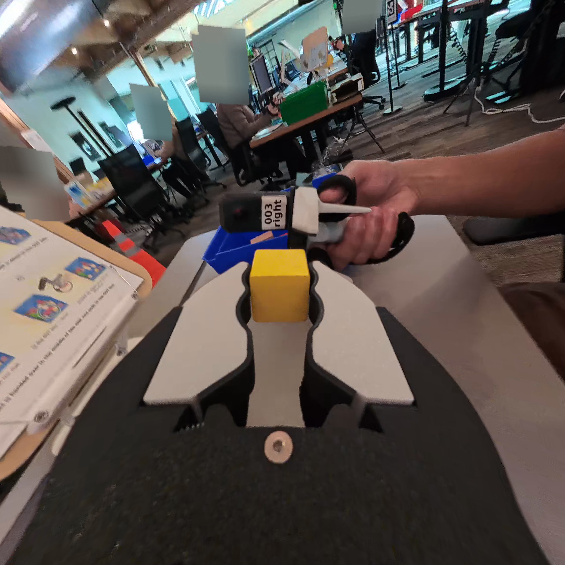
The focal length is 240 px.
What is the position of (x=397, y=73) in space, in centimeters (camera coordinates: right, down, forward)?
(193.4, -352.8, 400.0)

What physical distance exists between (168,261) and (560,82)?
3917 millimetres

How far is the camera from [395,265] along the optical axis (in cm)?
40.4

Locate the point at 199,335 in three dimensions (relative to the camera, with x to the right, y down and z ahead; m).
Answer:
(-0.028, 0.018, 0.080)

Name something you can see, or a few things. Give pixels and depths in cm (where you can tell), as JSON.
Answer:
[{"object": "open blue plastic bin", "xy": [232, 247]}, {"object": "pale grey tabletop", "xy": [428, 275], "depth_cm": 36.5}, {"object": "solid yellow cube-shaped block", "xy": [279, 285], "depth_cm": 11.4}, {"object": "laminated instruction sheet", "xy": [61, 321], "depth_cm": 34.4}]

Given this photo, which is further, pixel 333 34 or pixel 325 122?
pixel 333 34

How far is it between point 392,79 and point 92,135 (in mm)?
5652

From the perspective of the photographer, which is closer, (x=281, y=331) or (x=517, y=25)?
(x=281, y=331)

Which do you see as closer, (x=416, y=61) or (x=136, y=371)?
(x=136, y=371)

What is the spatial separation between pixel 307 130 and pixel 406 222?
170.5 cm

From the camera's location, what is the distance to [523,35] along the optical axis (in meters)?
2.018

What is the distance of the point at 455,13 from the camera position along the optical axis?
2.463 meters

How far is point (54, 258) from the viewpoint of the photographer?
1.254ft

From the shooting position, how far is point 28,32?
311.1cm

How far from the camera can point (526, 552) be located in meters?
0.040

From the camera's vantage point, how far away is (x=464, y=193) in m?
0.266

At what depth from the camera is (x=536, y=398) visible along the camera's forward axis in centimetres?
22.3

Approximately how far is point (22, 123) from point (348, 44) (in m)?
5.024
